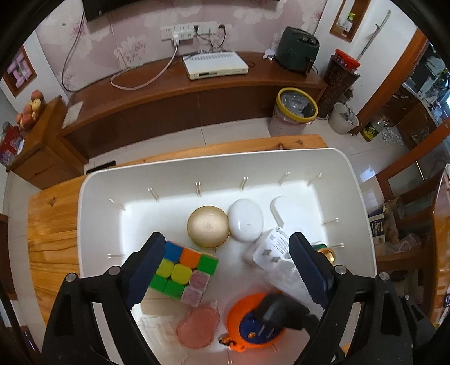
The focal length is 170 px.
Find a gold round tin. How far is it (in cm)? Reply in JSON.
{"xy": [208, 226], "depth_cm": 20.4}
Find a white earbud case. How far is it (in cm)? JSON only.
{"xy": [245, 219], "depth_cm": 20.7}
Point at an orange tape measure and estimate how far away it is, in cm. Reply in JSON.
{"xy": [253, 323], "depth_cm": 14.7}
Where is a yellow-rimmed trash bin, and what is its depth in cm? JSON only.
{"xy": [294, 111], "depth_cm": 87.2}
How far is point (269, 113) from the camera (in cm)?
108.8
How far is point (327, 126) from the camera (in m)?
1.22
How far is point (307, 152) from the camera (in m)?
0.18
